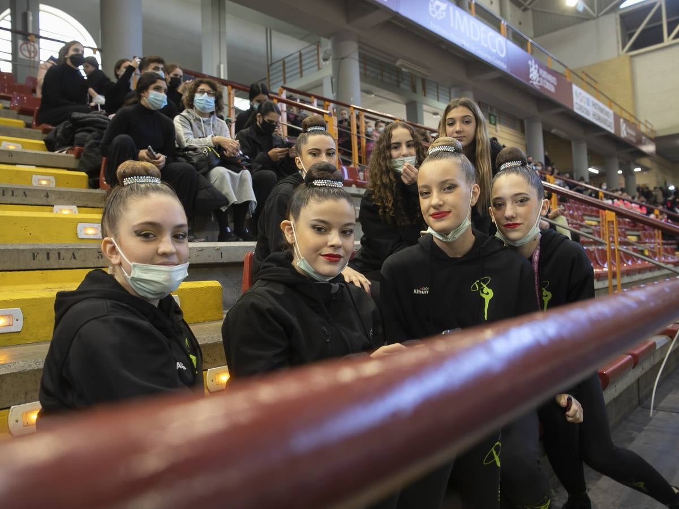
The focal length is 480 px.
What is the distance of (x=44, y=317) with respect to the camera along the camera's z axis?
206cm

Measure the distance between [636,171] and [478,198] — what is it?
2634 cm

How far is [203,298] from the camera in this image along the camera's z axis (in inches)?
99.6

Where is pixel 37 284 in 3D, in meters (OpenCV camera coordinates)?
(-1.53, 0.15, 2.41)

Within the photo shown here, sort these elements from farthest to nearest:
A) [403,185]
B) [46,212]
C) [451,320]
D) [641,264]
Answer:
1. [641,264]
2. [46,212]
3. [403,185]
4. [451,320]

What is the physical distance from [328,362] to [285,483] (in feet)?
0.36

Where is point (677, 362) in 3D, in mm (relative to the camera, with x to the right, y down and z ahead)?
(2978, 954, 4217)

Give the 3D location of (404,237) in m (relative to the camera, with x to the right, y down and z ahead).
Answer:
(0.33, -0.09, 2.38)

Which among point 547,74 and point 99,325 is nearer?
point 99,325

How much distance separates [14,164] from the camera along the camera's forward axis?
3.96 m

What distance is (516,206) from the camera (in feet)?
6.63

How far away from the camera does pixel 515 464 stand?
1.57m

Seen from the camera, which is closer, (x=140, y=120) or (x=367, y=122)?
(x=140, y=120)

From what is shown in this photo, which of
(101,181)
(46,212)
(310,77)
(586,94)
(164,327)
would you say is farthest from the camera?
(586,94)

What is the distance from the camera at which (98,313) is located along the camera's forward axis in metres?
1.22

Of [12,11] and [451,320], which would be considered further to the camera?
[12,11]

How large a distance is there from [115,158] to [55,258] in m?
0.99

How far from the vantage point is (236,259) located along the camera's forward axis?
2965 millimetres

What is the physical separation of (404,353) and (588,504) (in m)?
2.05

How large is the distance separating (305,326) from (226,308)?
1.48m

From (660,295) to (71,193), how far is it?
12.0ft

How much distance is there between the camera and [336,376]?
288 mm

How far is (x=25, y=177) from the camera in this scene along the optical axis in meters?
3.66
